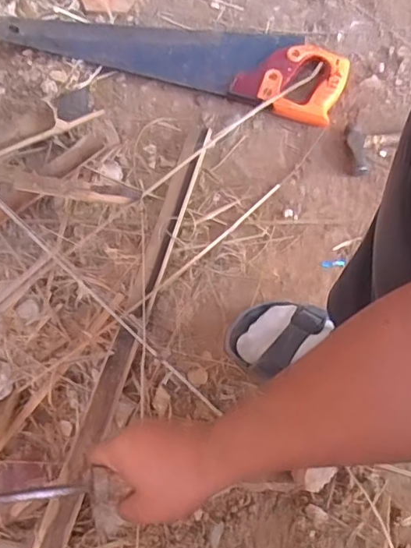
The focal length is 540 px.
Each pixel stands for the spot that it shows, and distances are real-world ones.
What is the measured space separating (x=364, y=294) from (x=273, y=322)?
0.174 m

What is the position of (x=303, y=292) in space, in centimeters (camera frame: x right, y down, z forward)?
(13.1, 2.6, 72.0)

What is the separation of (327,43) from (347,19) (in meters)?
0.055

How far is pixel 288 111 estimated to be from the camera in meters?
0.803

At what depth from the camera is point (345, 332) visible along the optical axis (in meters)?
0.350

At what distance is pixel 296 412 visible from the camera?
0.351 meters

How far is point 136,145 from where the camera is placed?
0.792 m

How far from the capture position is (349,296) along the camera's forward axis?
0.536 meters

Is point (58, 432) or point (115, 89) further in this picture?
point (115, 89)

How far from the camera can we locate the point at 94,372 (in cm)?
65.3

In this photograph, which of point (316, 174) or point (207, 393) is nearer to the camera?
point (207, 393)

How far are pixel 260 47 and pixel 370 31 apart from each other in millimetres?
196

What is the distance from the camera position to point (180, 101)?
816mm

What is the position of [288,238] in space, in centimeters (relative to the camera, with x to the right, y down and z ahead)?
(11.4, -4.7, 74.7)

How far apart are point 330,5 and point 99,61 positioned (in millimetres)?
389

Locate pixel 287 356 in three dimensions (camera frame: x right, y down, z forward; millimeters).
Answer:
(97, 99, 637)

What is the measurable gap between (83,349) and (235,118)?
1.344 ft

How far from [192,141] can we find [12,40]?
0.325 m

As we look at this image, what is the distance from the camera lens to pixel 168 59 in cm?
82.2

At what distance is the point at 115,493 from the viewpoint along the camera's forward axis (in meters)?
0.442

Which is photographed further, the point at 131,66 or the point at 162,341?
the point at 131,66

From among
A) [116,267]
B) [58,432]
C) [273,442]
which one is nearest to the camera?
[273,442]

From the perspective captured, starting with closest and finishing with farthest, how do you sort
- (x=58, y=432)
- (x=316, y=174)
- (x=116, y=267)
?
(x=58, y=432), (x=116, y=267), (x=316, y=174)
